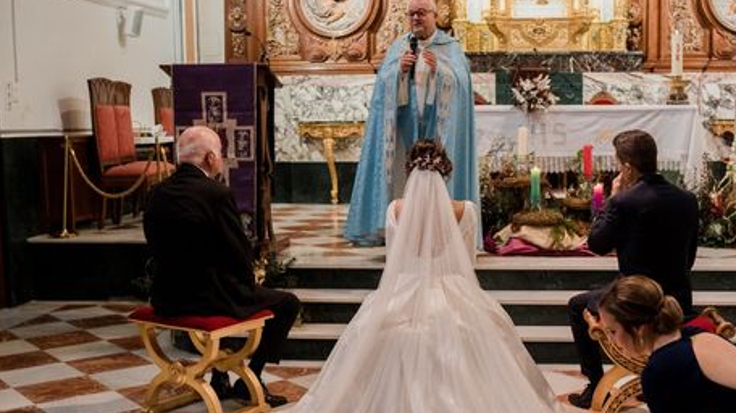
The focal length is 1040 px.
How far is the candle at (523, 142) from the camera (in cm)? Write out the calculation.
Edges: (523, 126), (522, 158)
True size ≈ 27.9 cm
Apparent size = sqrt((523 - 522)^2 + (158 - 126)^2) = 32 px
Depth = focal length * true size / apparent size = 1040 * 27.9 / 32 = 906.8 cm
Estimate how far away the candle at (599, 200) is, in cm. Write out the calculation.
Edges: (598, 182), (598, 212)
True size ≈ 24.1 cm
Apparent size = 212 - 182 = 30 px
Depth = focal length * true size / apparent size = 1040 * 24.1 / 30 = 835.5 cm
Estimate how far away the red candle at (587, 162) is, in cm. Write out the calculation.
Edges: (586, 144), (587, 179)
True size ≈ 30.3 cm
Apparent size = sqrt((587 - 586)^2 + (179 - 144)^2) = 35 px
Depth = focal length * true size / apparent size = 1040 * 30.3 / 35 = 900.3 cm
